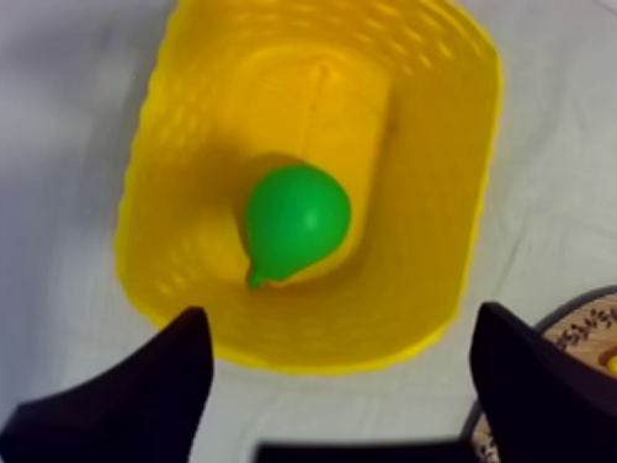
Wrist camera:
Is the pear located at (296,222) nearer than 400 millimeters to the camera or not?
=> yes
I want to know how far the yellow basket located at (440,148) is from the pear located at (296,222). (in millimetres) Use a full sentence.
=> The 3D distance between the yellow basket located at (440,148) and the pear located at (296,222) comes to 104 millimeters.
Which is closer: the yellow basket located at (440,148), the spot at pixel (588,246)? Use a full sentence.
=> Of the yellow basket located at (440,148) and the spot at pixel (588,246), the one in front from the camera's view is the yellow basket located at (440,148).
